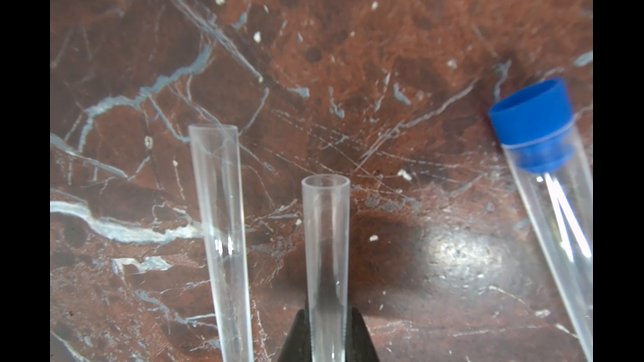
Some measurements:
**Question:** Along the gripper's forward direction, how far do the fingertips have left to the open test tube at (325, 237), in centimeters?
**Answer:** about 1.0 centimetres

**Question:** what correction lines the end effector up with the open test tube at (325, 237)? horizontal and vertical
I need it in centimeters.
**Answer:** left: 0.2 centimetres; up: 3.3 centimetres

